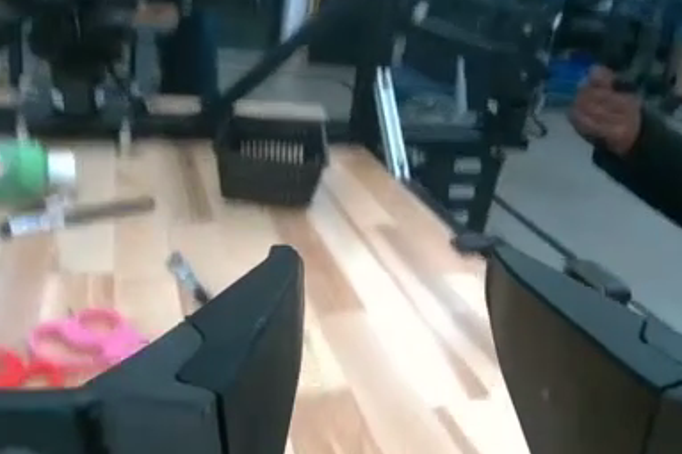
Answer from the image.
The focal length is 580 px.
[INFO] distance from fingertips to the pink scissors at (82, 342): 305 millimetres
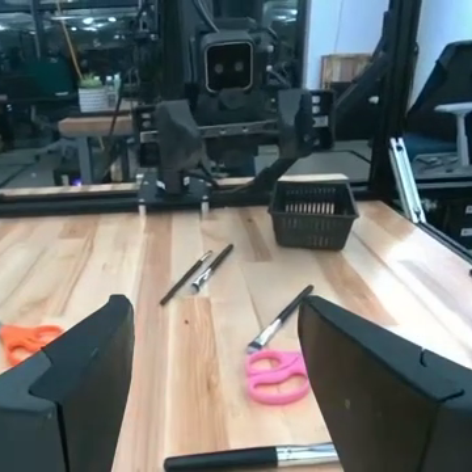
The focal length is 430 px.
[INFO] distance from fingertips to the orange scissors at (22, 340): 342 millimetres
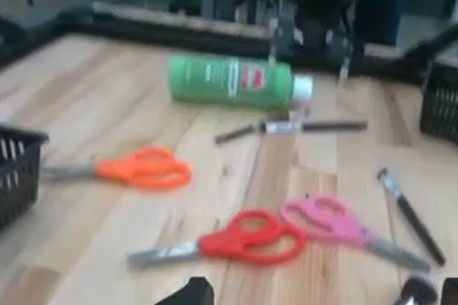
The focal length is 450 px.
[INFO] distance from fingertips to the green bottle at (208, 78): 433 millimetres
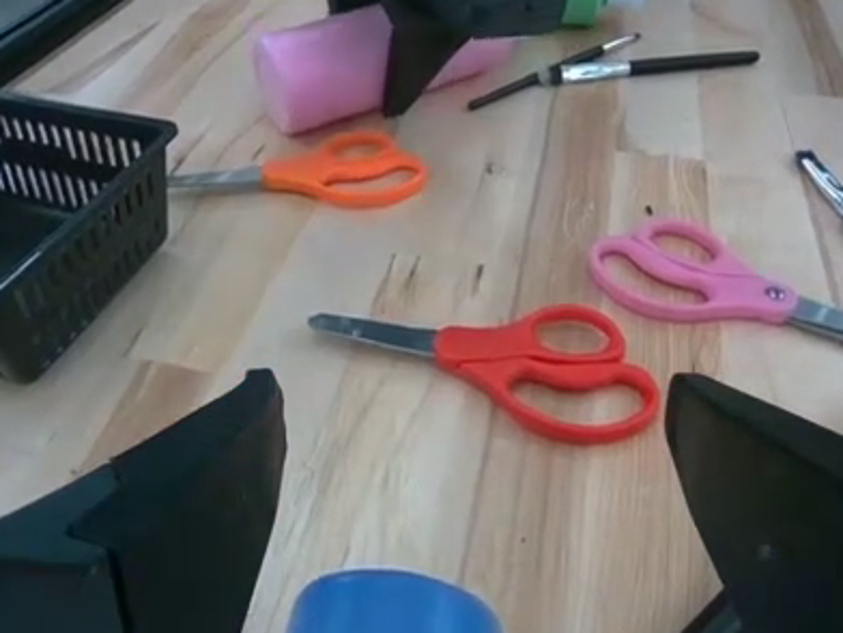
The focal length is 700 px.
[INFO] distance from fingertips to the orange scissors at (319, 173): 239 millimetres
